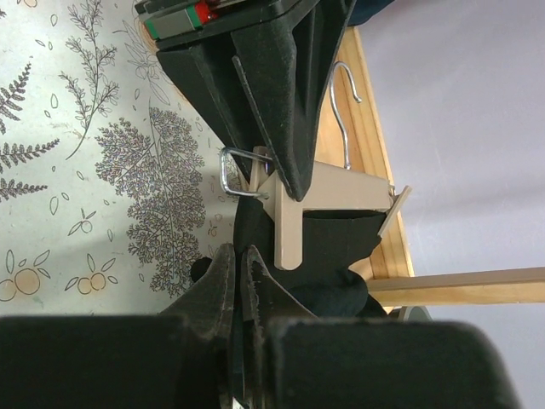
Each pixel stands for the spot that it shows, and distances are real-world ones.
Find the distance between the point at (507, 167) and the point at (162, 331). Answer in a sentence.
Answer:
The actual distance between the point at (507, 167) and the point at (162, 331) is close to 583 millimeters.
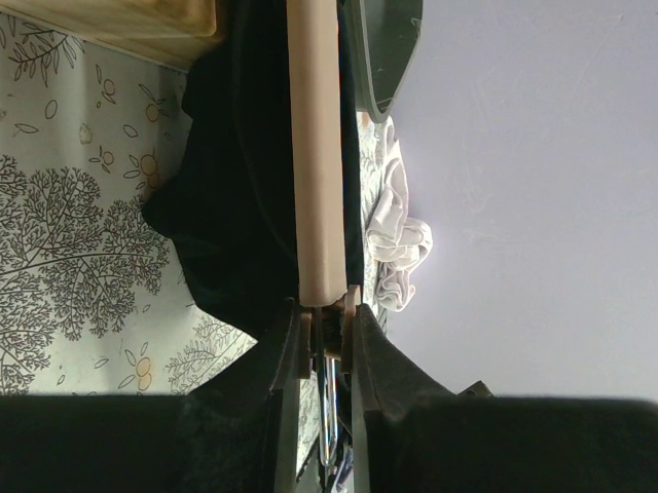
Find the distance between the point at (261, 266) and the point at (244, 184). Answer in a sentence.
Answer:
The actual distance between the point at (261, 266) and the point at (244, 184) is close to 39 millimeters.
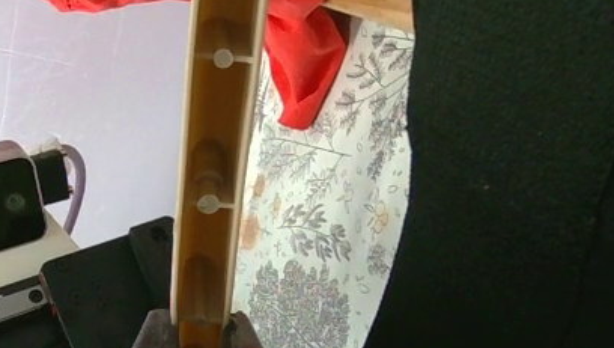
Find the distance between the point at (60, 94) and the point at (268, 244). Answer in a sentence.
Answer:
The actual distance between the point at (60, 94) and the point at (268, 244) is close to 293 millimeters.
